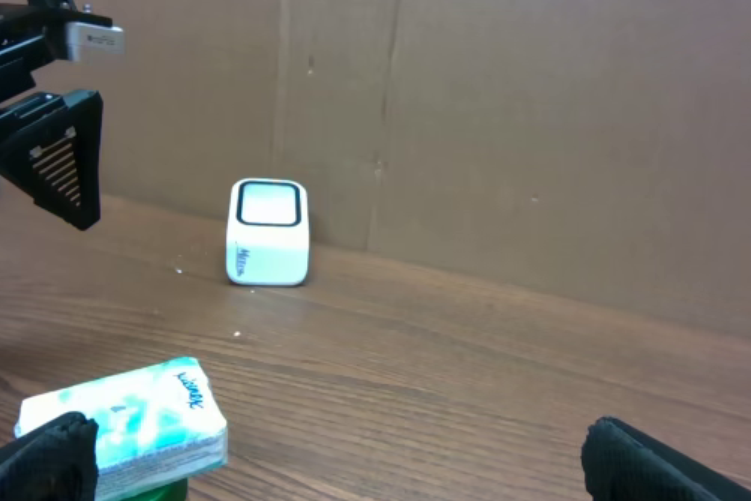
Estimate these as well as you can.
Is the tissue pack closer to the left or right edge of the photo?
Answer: left
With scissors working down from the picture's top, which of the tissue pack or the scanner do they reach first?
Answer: the scanner
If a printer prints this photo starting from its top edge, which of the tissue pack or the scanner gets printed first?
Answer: the scanner
